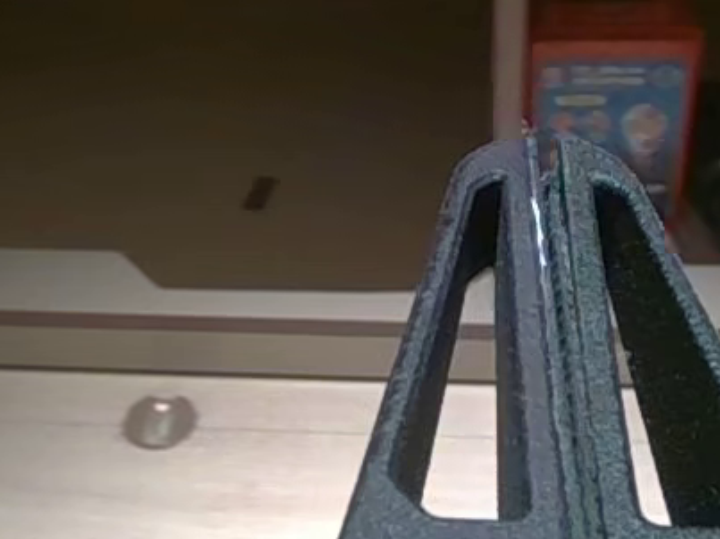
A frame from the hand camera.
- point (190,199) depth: 1064 millimeters
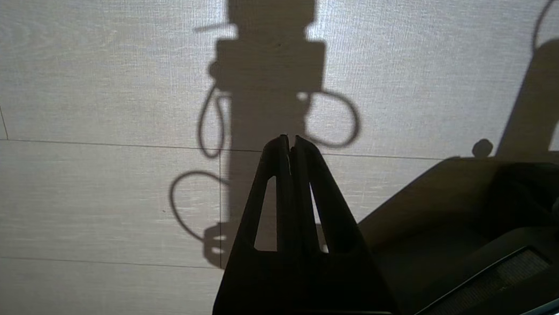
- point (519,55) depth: 429 millimeters
